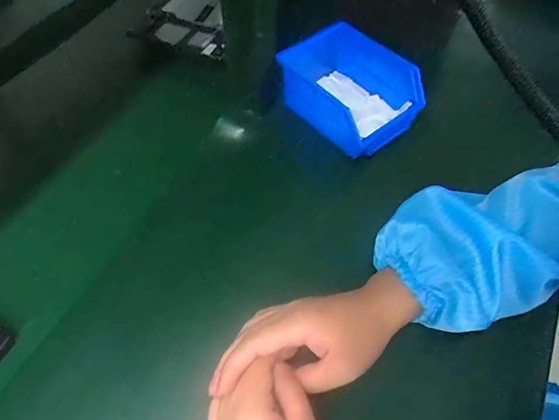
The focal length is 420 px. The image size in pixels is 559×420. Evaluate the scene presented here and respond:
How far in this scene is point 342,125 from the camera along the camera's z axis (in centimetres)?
43.8

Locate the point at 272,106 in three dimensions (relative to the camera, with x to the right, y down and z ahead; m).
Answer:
(-0.008, -0.127, 0.515)

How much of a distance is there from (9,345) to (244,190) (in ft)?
1.094

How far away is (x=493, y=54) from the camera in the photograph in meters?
0.584

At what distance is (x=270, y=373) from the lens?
12.03 inches

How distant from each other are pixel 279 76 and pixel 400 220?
0.762ft

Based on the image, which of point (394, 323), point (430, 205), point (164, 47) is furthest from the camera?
point (164, 47)

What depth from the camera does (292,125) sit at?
0.524 metres

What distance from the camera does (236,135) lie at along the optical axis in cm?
48.5

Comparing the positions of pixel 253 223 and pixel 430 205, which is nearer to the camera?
pixel 430 205

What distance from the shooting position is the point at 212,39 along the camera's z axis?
0.553 meters

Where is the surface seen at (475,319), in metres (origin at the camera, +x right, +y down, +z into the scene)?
(0.154, 0.086, 0.328)

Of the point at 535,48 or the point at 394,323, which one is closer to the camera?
the point at 394,323

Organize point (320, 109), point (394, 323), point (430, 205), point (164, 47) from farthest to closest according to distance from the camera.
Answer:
1. point (164, 47)
2. point (320, 109)
3. point (430, 205)
4. point (394, 323)

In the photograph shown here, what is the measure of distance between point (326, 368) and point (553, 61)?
0.611 meters

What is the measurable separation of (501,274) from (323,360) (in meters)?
0.156

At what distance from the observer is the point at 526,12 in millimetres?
438

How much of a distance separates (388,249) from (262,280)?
308 mm

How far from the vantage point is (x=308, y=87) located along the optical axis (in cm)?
44.9

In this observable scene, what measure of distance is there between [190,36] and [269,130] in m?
0.183

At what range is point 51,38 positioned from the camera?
610 millimetres

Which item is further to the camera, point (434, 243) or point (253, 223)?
point (253, 223)

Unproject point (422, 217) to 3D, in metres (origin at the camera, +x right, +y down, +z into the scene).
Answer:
(0.121, 0.006, 0.354)
